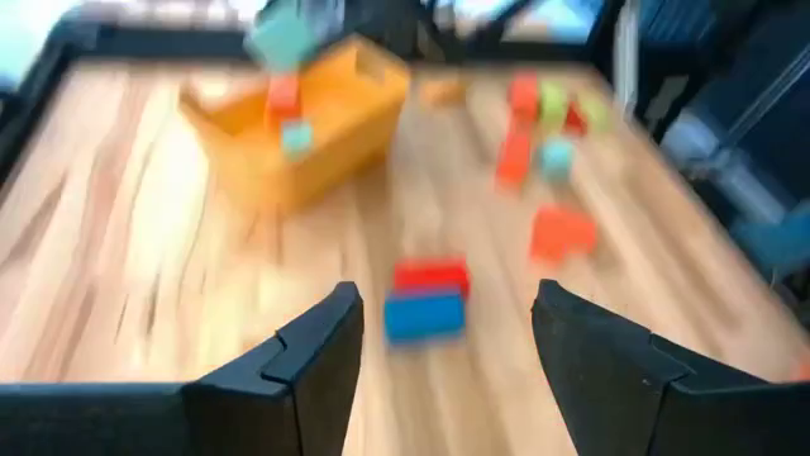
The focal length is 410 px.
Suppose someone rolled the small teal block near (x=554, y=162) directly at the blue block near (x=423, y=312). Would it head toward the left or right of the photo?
left
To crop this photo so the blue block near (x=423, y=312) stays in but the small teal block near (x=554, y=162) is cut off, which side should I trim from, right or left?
right
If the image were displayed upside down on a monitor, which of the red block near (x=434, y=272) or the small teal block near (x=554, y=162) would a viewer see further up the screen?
the red block
